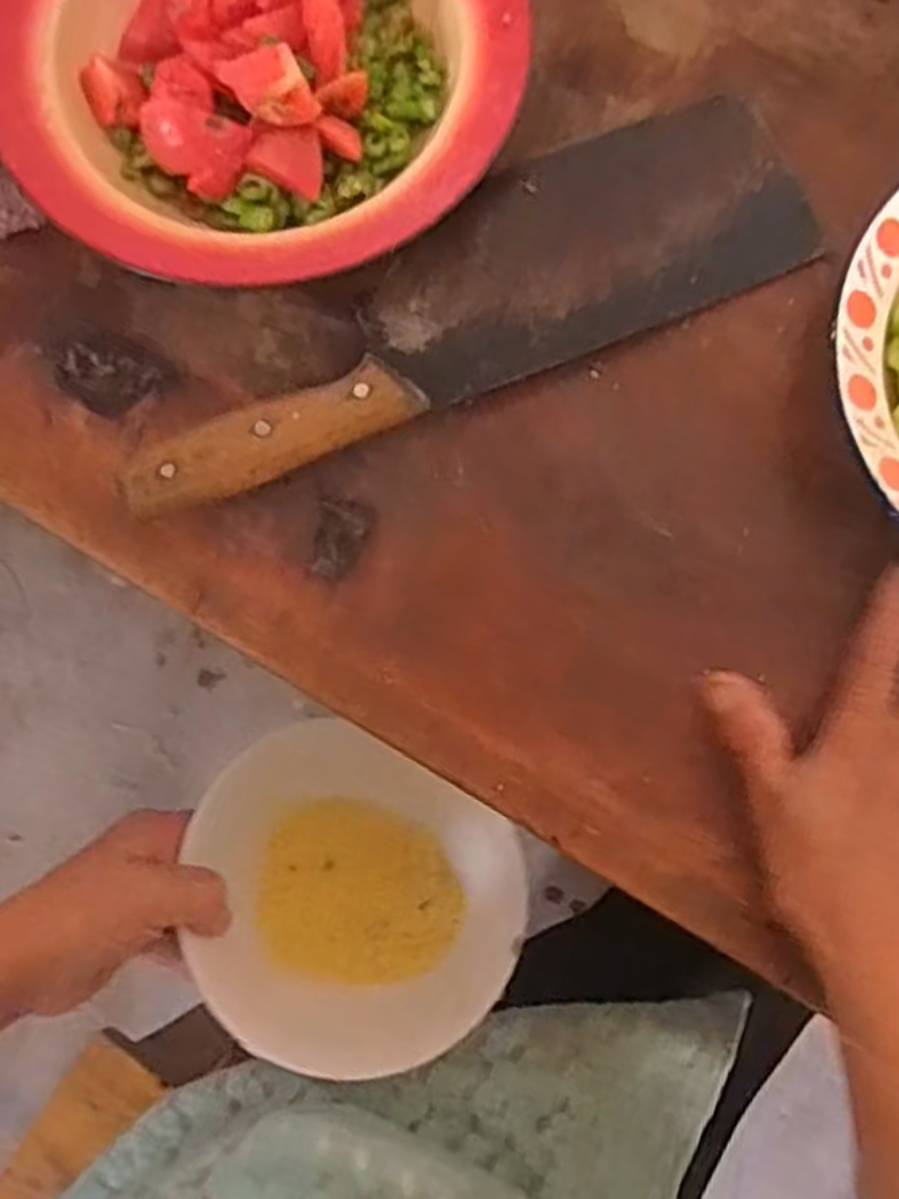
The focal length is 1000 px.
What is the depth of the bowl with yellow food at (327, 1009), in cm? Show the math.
Opposite edges: (334, 718), (334, 1083)
True span ≈ 16.9 cm
Span in pixels = 1083 - 718 = 365 px
Distance = focal length * true span / span in pixels = 1000 * 16.9 / 365 = 46.3 cm
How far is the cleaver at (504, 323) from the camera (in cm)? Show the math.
Opposite edges: (121, 484), (813, 207)
True span ≈ 31.5 cm
Span in pixels = sqrt((813 - 121)^2 + (484 - 207)^2) = 745 px
Distance = focal length * true span / span in pixels = 1000 * 31.5 / 745 = 42.3 cm
